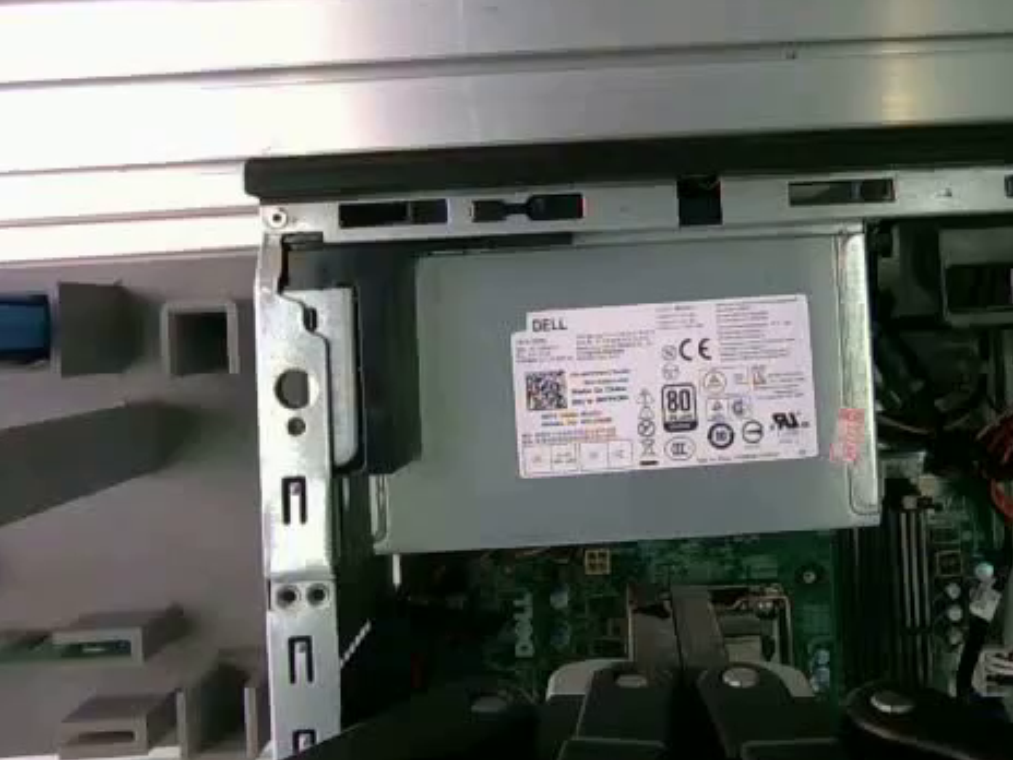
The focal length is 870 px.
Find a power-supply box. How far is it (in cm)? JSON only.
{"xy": [621, 389], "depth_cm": 22.2}
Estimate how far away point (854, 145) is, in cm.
21.6
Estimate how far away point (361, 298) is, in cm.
21.0
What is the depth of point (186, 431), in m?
0.370
